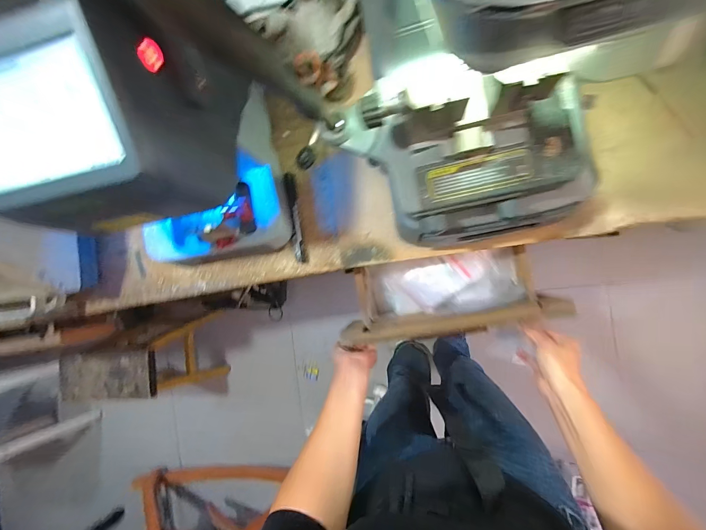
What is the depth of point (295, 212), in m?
0.482
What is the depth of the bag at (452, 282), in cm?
54.1
